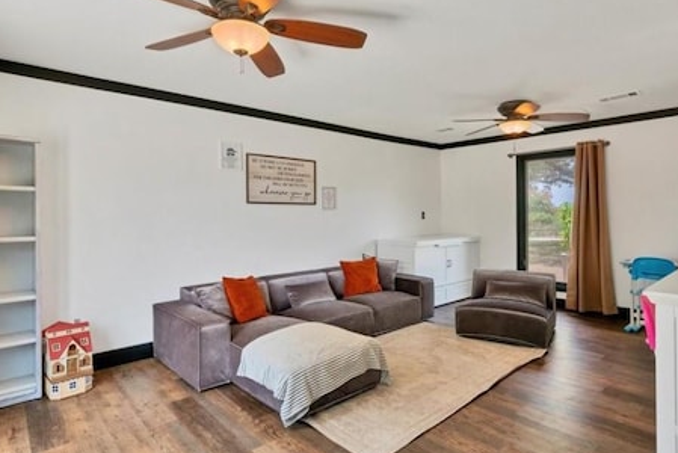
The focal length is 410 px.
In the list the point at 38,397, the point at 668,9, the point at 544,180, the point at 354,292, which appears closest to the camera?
the point at 668,9

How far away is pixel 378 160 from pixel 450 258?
179 cm

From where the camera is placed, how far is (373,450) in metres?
2.32

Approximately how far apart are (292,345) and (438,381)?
4.00 ft

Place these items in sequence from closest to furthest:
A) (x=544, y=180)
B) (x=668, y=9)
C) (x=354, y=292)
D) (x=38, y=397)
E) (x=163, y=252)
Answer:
(x=668, y=9)
(x=38, y=397)
(x=163, y=252)
(x=354, y=292)
(x=544, y=180)

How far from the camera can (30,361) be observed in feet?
10.1

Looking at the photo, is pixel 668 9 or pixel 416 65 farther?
pixel 416 65

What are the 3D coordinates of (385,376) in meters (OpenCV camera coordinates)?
(0.36, 1.16, 3.19)

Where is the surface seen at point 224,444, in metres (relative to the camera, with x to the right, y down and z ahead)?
(-0.67, 1.27, 2.39)

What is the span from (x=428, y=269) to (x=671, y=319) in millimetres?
4371

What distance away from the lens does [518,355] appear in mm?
3795

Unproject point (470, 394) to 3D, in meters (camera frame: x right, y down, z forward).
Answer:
(0.94, 1.21, 3.02)

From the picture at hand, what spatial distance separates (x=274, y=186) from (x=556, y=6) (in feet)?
10.4

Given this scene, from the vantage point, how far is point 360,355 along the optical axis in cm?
296

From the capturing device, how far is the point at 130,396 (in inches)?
118

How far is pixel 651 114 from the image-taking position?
4889 mm

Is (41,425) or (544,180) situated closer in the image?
(41,425)

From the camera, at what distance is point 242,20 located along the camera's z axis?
2037 millimetres

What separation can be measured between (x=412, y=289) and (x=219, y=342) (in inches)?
105

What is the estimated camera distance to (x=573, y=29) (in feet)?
8.74

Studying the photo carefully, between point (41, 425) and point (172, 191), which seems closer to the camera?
point (41, 425)

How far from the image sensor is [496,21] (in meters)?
2.54

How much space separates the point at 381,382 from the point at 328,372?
0.64 m
